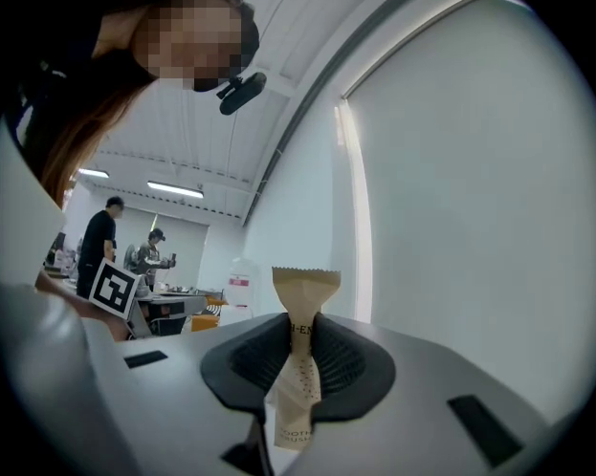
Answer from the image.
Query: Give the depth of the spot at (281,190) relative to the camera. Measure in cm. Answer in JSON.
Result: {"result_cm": 132.3}
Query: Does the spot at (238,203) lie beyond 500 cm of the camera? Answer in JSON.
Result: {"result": false}
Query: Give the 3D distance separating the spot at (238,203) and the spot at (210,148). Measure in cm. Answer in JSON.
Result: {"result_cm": 178.4}
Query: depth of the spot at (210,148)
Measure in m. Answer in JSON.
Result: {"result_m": 1.925}
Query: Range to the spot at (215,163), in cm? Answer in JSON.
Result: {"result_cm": 225.6}
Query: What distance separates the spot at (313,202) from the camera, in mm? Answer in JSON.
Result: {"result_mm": 660}
